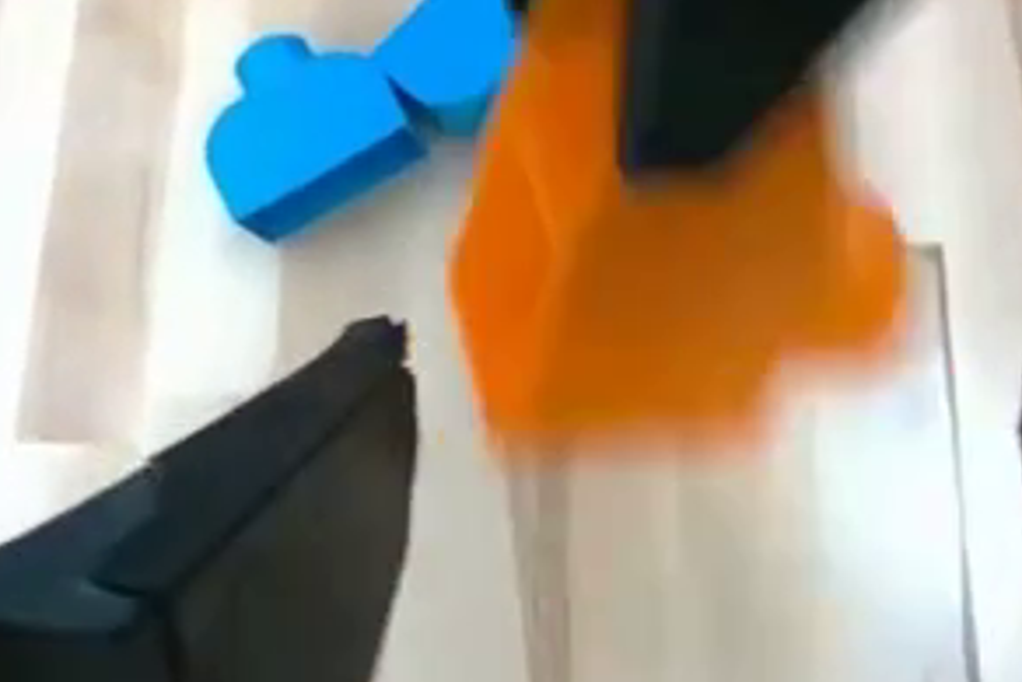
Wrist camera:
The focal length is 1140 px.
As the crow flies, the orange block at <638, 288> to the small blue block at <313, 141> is 27.7 cm.
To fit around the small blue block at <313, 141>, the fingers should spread 6.2 cm.
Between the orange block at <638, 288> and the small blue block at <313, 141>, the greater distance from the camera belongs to the small blue block.
